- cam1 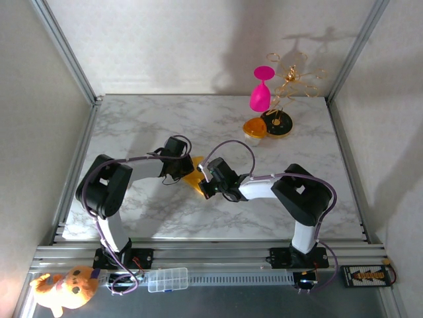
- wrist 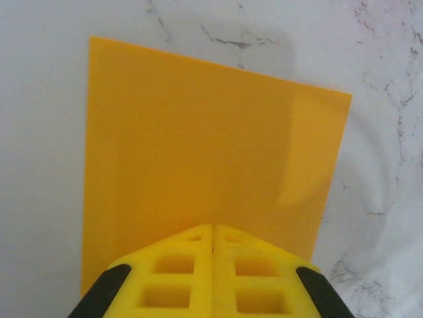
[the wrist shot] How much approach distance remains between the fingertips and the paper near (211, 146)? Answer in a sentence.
Counting only the direction the gripper points, the paper near (211, 146) is ahead of the jaw tips by 0.7 centimeters.
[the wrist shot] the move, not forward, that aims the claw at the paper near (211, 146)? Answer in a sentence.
The in-plane displacement between the gripper axis and the paper near (211, 146) amounts to 0.1 centimeters to the left and 3.4 centimeters up.
